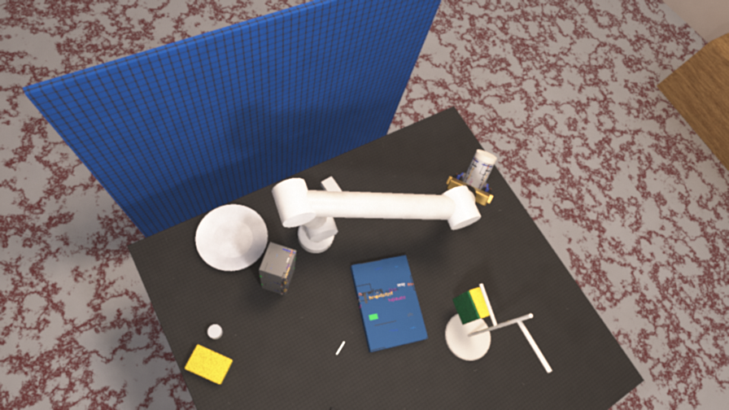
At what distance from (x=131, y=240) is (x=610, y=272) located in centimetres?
230.0

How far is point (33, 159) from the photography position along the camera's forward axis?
2095mm

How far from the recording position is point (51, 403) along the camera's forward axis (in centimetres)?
175.8

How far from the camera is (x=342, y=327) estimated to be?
49.21 inches

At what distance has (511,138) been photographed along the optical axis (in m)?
2.579

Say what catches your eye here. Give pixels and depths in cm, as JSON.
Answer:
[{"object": "plate", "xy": [231, 237], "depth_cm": 128.7}, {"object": "sponge", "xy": [471, 306], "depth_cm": 114.2}, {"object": "bottle", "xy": [479, 169], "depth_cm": 134.3}, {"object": "box", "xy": [277, 268], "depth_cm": 107.9}]

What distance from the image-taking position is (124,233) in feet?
6.686

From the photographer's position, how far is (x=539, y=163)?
100.25 inches

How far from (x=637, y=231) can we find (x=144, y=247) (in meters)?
2.394

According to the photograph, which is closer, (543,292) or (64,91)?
(64,91)

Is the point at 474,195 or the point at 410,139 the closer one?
the point at 474,195

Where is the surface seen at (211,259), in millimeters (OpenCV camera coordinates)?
(-407, 147, 1244)

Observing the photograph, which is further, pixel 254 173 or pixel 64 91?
pixel 254 173

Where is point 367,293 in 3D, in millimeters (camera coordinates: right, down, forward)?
(8, 240, 1267)

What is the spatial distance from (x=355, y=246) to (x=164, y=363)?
3.522 feet

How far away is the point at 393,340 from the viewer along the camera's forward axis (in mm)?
1231

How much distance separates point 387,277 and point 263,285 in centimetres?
33.8

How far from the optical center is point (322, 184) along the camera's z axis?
4.514ft
